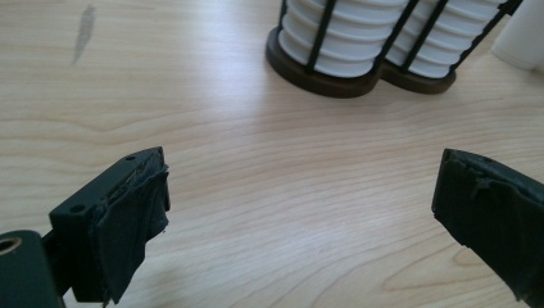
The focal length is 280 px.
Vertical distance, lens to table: 124 mm
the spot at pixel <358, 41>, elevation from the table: 45 mm
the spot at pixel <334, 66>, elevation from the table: 22 mm
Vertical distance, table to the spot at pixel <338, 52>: 35 mm
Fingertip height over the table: 40 mm
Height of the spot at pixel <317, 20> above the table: 51 mm
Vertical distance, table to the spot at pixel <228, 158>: 0 mm
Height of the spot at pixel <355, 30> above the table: 52 mm
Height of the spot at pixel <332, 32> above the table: 48 mm
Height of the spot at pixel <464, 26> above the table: 61 mm
